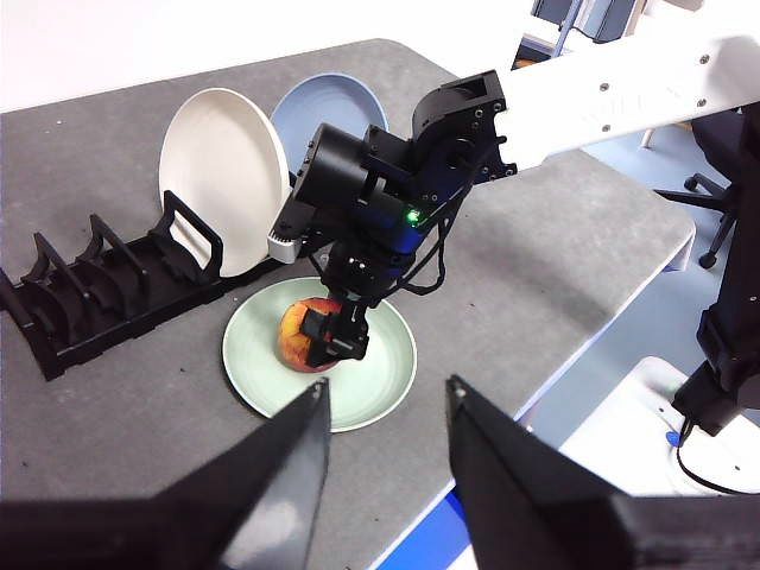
camera depth of the green plate at (x=368, y=386) (metres) ... 0.559
measured fingertip distance to the apple at (x=293, y=343) (metres) ... 0.404
gripper lateral delta to the green plate at (x=368, y=386) (metres) ... 0.022 left
